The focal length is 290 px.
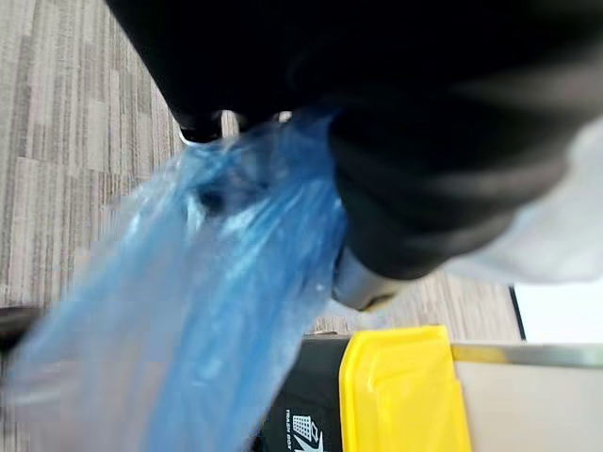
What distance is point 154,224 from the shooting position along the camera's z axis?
0.378ft

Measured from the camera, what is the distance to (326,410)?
446 millimetres

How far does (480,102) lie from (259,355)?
0.102 m

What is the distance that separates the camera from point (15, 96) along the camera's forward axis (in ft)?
1.742

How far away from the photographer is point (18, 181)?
0.512 m

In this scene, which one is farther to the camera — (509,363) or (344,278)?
(509,363)

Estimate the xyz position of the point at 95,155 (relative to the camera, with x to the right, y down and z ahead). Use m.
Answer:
(-0.426, -0.175, 0.595)

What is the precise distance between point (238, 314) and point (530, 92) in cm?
10.5

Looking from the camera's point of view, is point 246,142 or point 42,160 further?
point 42,160

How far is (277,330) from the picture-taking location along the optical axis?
0.380 feet

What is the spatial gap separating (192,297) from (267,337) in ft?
0.113

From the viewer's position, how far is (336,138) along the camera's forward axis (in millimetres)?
63

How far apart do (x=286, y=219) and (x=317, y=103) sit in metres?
0.046

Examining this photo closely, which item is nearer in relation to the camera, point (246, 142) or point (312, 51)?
point (312, 51)

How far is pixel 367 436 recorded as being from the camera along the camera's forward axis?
0.384 m

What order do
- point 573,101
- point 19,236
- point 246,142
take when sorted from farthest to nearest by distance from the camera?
point 19,236 > point 246,142 > point 573,101

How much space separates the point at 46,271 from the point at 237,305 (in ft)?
1.919

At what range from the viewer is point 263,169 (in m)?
0.102

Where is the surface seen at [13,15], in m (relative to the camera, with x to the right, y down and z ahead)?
(-0.566, -0.437, 0.548)

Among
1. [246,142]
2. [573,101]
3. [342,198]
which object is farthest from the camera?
[246,142]

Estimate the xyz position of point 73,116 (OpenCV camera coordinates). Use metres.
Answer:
(-0.464, -0.250, 0.584)

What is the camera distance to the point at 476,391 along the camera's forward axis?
22.56 inches
